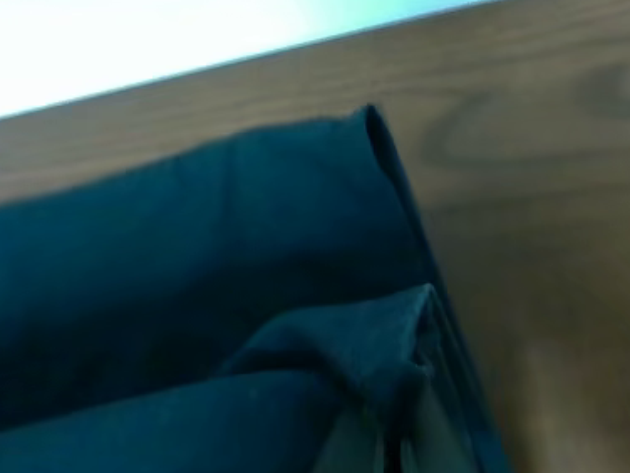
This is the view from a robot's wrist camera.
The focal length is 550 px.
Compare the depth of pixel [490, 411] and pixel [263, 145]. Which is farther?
pixel [263, 145]
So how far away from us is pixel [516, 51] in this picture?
29.5 centimeters
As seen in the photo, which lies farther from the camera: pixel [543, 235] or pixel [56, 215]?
pixel [56, 215]
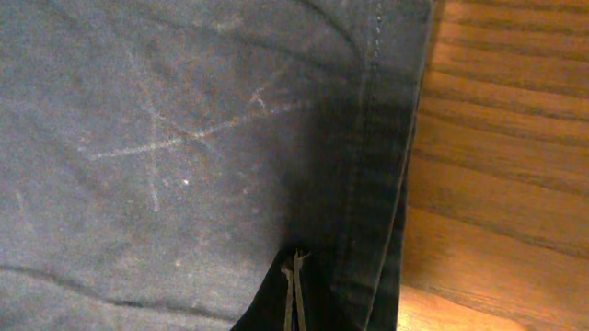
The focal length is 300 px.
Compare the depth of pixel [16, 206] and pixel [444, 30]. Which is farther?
pixel [16, 206]
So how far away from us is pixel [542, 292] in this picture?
8.6 centimeters
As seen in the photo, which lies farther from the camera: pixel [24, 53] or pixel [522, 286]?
pixel [24, 53]
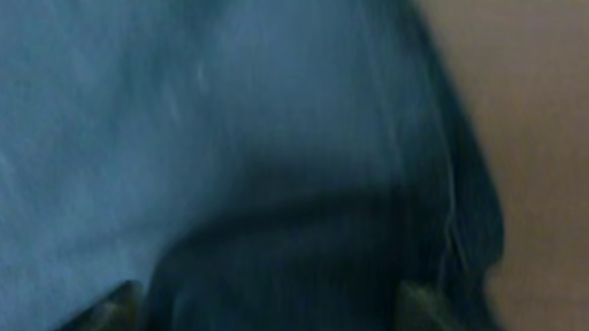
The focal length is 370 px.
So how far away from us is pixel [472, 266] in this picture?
10.6 centimeters
